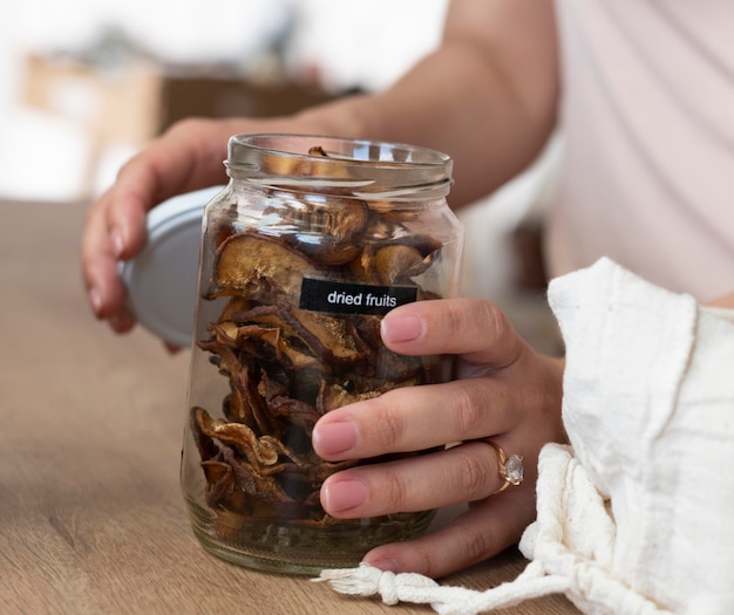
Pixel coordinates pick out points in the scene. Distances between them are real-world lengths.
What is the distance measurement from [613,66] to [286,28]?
4.05 meters

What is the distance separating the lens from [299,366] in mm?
468

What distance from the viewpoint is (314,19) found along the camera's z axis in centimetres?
483

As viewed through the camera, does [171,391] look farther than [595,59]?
No

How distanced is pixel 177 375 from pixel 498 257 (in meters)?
2.00

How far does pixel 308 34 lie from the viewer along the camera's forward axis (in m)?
4.82

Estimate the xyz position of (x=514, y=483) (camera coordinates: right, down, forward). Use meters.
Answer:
(0.08, 0.09, 0.53)

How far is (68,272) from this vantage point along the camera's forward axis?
46.9 inches

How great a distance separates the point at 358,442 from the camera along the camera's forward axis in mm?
469

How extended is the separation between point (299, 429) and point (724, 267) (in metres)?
0.51

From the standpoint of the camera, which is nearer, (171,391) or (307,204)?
(307,204)

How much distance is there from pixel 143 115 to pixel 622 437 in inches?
153

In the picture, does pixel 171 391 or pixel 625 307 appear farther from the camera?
pixel 171 391

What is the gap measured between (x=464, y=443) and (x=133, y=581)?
0.60 ft

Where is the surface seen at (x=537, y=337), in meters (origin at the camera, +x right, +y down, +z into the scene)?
(0.18, 0.03, 1.05)

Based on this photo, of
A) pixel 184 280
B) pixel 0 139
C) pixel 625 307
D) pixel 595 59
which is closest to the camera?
pixel 625 307

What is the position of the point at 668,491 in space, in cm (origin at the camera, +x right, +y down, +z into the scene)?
(12, 7, 41)

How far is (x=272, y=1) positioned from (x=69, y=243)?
377 centimetres

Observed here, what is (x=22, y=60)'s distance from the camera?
456 centimetres

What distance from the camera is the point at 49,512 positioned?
0.56m

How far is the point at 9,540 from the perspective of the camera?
0.52 meters

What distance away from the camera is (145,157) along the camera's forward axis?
30.2 inches

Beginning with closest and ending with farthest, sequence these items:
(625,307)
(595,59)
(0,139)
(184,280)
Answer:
(625,307)
(184,280)
(595,59)
(0,139)
